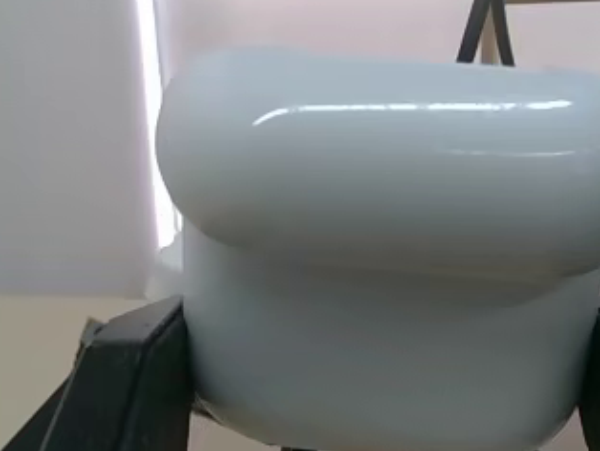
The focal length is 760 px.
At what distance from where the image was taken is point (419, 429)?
0.091 meters

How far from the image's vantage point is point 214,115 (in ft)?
0.249

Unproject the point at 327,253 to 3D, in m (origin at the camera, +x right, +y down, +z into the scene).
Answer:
(0.003, 0.003, 0.079)

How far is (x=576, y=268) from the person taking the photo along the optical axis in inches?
2.99

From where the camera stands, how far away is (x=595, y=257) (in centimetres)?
7.4

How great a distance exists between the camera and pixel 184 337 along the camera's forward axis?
95mm

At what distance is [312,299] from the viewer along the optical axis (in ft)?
0.283

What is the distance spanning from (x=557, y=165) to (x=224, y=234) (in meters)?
0.034

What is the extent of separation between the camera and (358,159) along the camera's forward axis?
73 mm

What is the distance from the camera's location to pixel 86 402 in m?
0.072

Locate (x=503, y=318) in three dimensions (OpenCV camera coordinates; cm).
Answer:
(2.3, 1.0, 8.3)

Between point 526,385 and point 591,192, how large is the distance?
0.027 metres

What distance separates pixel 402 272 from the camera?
8.1 cm

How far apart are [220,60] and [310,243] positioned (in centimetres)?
2.1

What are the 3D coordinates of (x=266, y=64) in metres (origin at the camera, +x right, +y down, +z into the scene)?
(-0.003, -0.017, 0.079)

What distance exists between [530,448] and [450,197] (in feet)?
0.126
